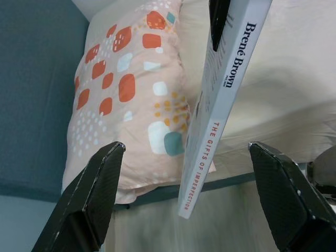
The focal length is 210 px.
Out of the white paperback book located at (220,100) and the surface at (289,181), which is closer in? surface at (289,181)
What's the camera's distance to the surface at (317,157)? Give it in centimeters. 48.5
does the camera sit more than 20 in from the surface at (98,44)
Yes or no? yes
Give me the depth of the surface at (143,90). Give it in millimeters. 495
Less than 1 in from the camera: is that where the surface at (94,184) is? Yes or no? no
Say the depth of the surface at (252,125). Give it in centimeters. 45.2
